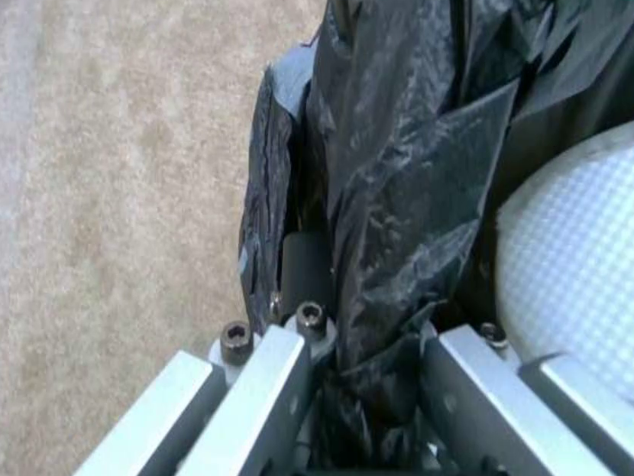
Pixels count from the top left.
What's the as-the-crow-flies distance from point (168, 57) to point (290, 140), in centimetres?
It comes to 60.1cm.
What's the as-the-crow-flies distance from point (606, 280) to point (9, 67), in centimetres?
It comes to 83.2cm.
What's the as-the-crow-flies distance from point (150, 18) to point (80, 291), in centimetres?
It comes to 43.2cm.
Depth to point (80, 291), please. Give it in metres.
That's 0.437m.
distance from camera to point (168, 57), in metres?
The camera is 0.626m from point (168, 57).
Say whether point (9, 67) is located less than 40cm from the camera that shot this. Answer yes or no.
No
